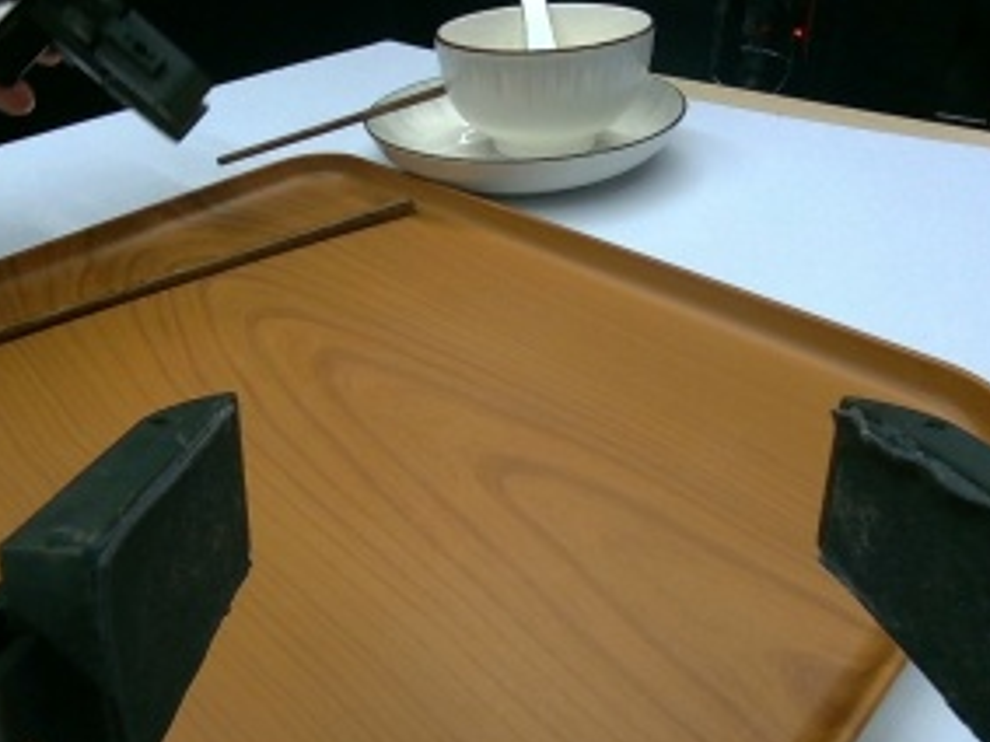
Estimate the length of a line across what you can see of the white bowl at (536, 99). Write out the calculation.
Real size ≈ 10.4 cm
Opposite edges: (446, 80), (645, 80)
Apparent size = 645 - 446 = 199 px
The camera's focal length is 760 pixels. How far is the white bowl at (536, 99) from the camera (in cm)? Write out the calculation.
Distance from the camera = focal length * real size / apparent size = 760 * 10.4 / 199 = 39.7 cm
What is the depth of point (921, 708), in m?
0.162
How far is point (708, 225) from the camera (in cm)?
36.2
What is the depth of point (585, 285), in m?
0.317
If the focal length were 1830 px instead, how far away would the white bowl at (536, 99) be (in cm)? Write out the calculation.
Distance from the camera = focal length * real size / apparent size = 1830 * 10.4 / 199 = 95.6 cm
